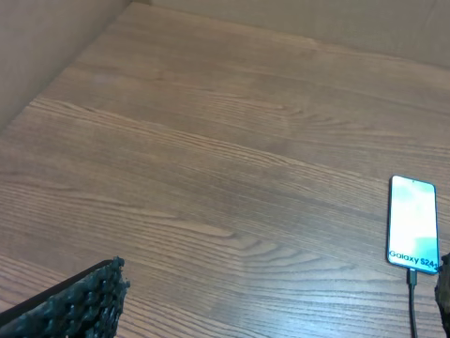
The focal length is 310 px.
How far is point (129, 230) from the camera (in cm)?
45.3
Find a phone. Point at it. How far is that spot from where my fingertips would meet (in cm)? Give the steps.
Where the fingertips would meet: pixel (266, 277), depth ≈ 9.5 cm
Phone: pixel (413, 253), depth ≈ 45.4 cm
Ahead = object depth - fingertip depth = 45.4 - 9.5 = 35.9 cm
Right of the fingertips ≈ 21.7 cm
Down from the fingertips ≈ 9.1 cm
Distance = sqrt(ahead^2 + right^2 + down^2) = sqrt(35.9^2 + 21.7^2 + 9.1^2) = 42.9 cm
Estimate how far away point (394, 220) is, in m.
0.483
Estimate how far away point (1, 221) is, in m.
0.449
